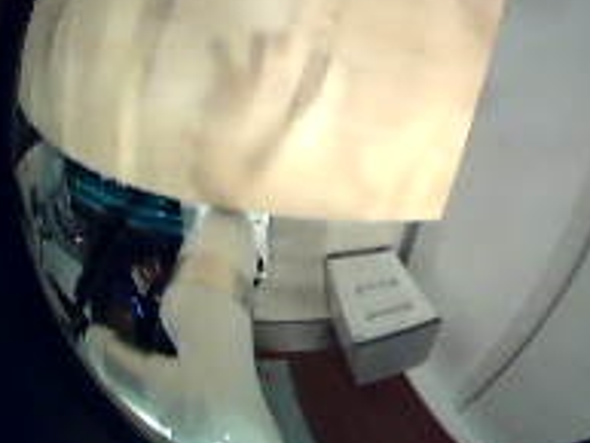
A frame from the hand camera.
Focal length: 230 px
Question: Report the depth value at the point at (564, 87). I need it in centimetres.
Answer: About 24.9cm.

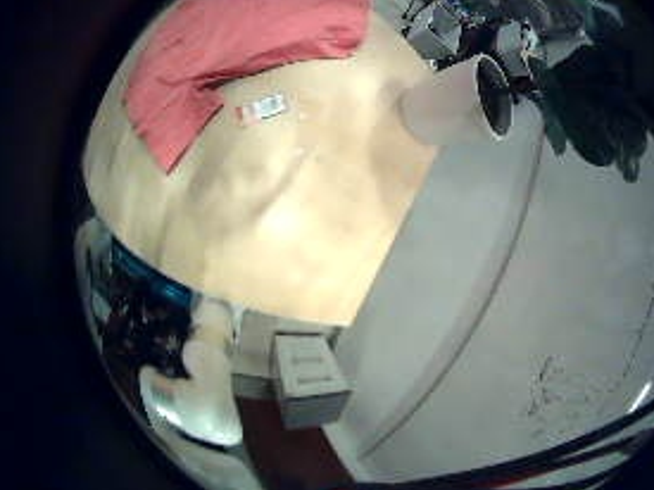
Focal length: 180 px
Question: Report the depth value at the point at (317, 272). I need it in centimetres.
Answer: About 42.0cm.

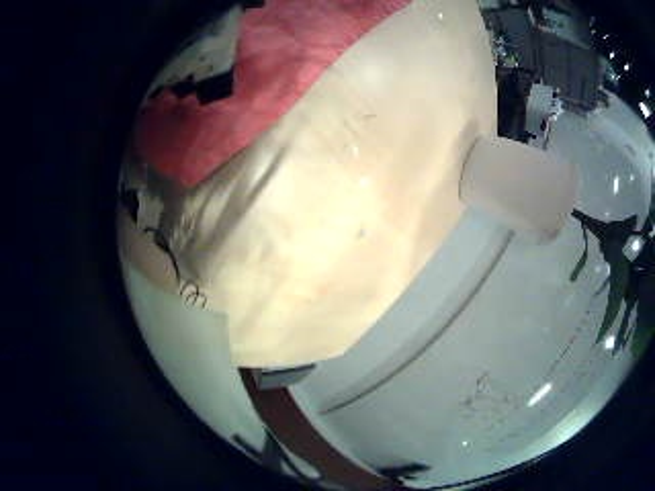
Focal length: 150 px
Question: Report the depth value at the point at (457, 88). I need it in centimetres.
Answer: About 16.5cm.

